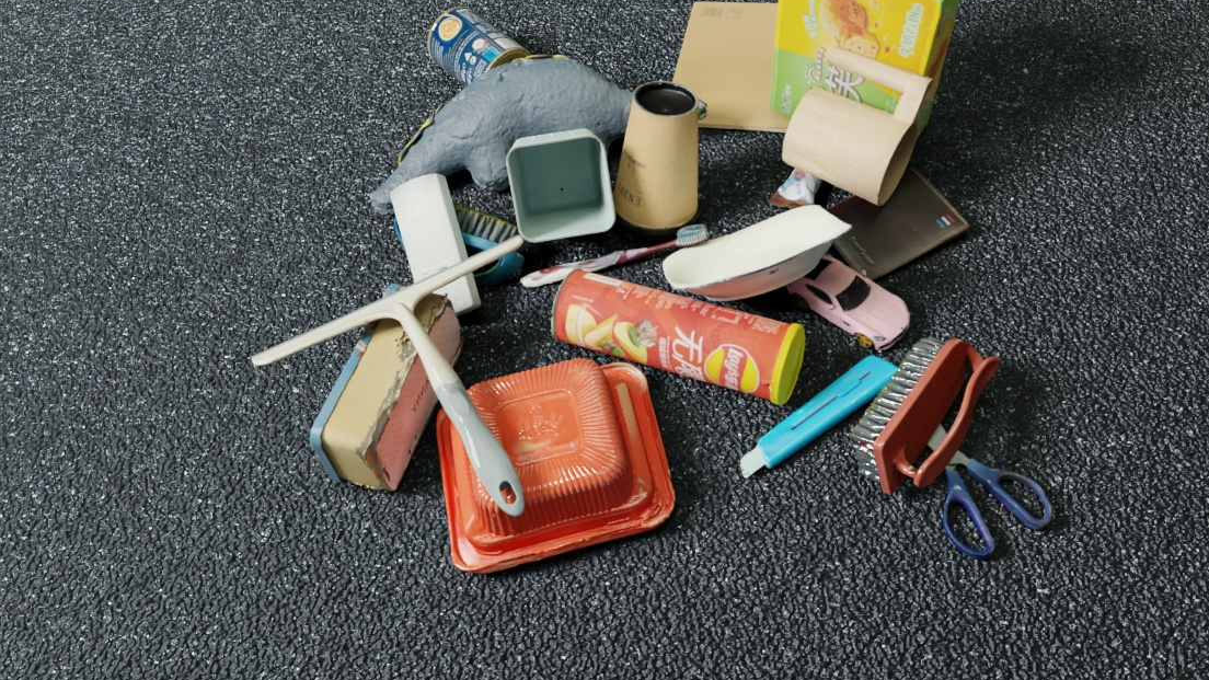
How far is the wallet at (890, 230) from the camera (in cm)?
96.8
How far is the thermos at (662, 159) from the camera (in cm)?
96.4
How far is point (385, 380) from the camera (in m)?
0.829
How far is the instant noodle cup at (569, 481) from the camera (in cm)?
81.8
